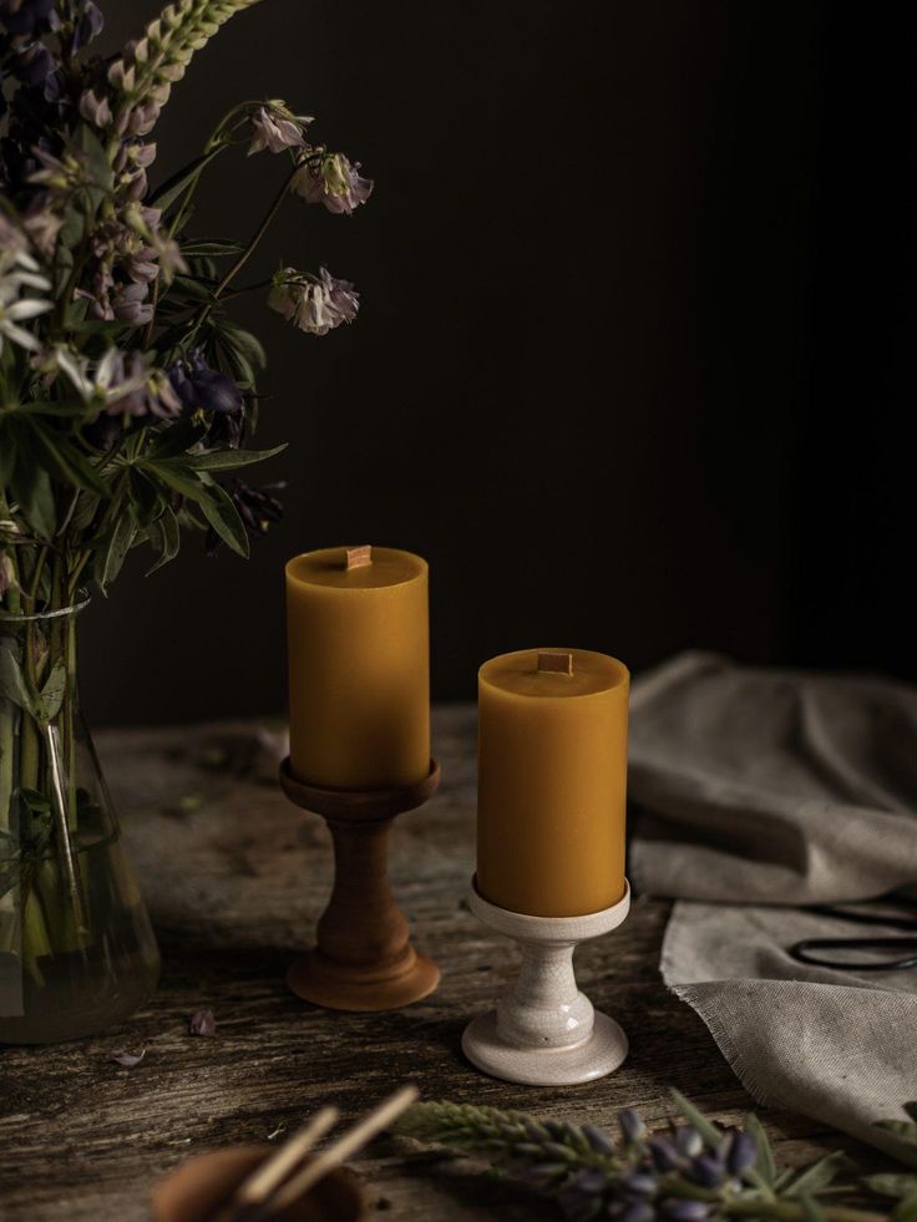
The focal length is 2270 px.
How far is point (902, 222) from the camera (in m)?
1.490
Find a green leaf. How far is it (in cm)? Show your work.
Pixel: (232, 459)
Edges: (191, 464), (285, 447)
Span in pixels = sqrt((285 - 191)^2 + (464 - 447)^2) = 96 px
Actual span ≈ 4.3 cm
Depth = focal length * actual span / span in pixels = 2270 * 4.3 / 96 = 101.7 cm
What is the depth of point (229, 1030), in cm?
109.1
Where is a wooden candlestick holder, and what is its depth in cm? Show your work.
Pixel: (360, 903)
Edges: (358, 791), (365, 1010)
Span in pixels = sqrt((365 - 358)^2 + (1010 - 791)^2) = 219 px
Actual span ≈ 10.8 cm
Depth = focal length * actual span / span in pixels = 2270 * 10.8 / 219 = 111.9 cm
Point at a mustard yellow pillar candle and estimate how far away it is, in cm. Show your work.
Pixel: (552, 781)
Edges: (550, 916), (555, 649)
Span in pixels = sqrt((555 - 550)^2 + (916 - 649)^2) = 267 px
Actual span ≈ 12.0 cm
Depth = focal length * actual span / span in pixels = 2270 * 12.0 / 267 = 102.0 cm
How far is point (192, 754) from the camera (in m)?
1.416
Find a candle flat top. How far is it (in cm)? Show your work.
Pixel: (358, 574)
Edges: (287, 569), (425, 568)
Span in pixels = sqrt((425 - 287)^2 + (569 - 568)^2) = 138 px
Actual span ≈ 6.7 cm
Depth = focal length * actual span / span in pixels = 2270 * 6.7 / 138 = 110.2 cm
